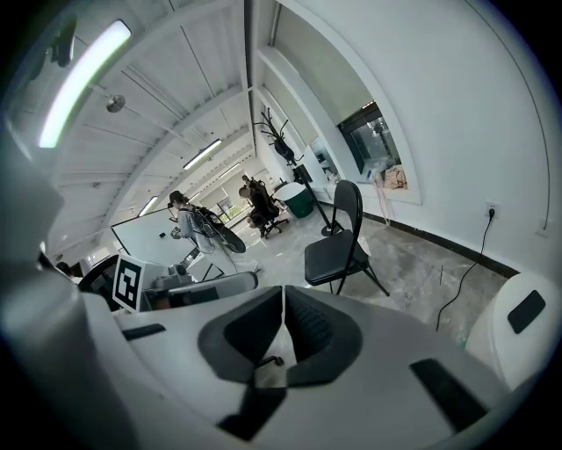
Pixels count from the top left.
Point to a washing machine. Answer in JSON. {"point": null}
